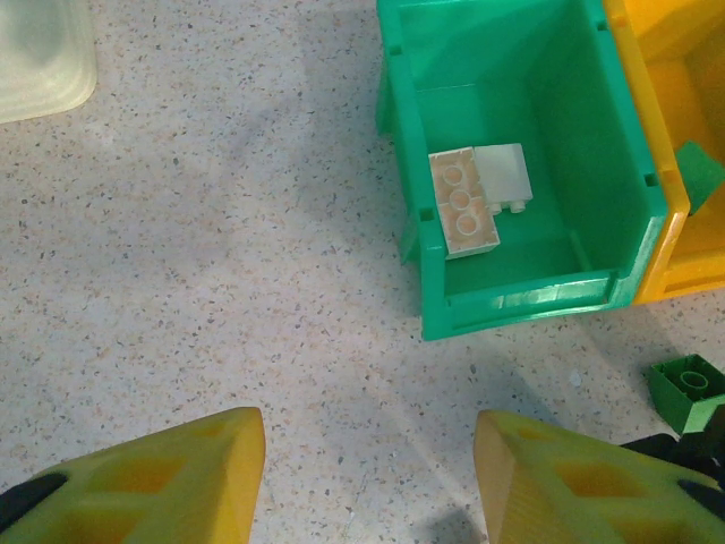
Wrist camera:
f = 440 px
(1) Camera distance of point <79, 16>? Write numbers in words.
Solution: Twenty-nine centimetres.
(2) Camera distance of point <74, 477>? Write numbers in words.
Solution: Six centimetres.
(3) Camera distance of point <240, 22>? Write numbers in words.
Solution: Thirty-one centimetres.
